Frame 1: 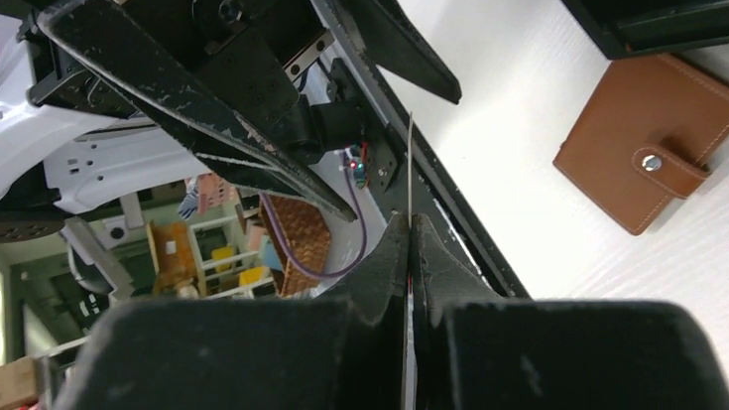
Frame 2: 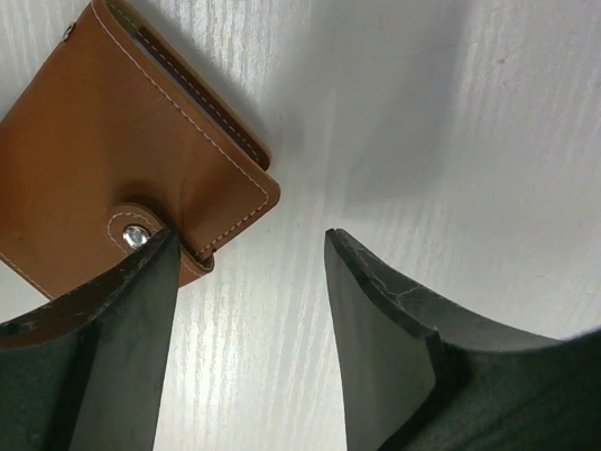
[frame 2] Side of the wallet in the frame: left.
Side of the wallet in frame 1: right.
